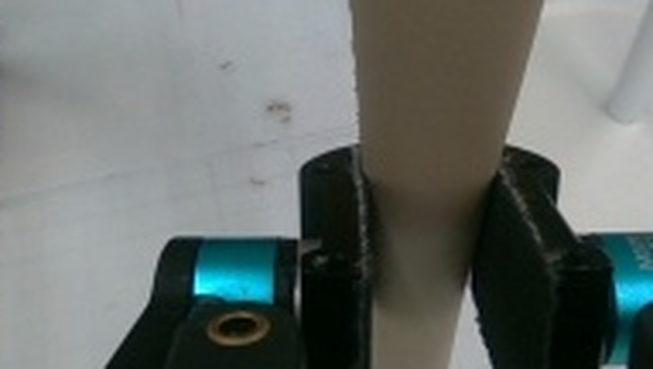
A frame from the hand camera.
I'm trying to tell which is farther from the camera, the point at x=333, y=70 or the handle seen at x=442, y=80.
Answer:
The point at x=333, y=70
How far back from the lens is the point at x=271, y=346? Use cm.
Answer:
7 cm
Say the depth of the point at x=261, y=288. Use cm.
Answer:
8 cm
Compare the point at x=415, y=83 with the point at x=480, y=350: which one is closer to the camera?
Answer:
The point at x=415, y=83
Would you say the point at x=172, y=363 sits under 3 cm away from the camera? Yes or no?
Answer:
No
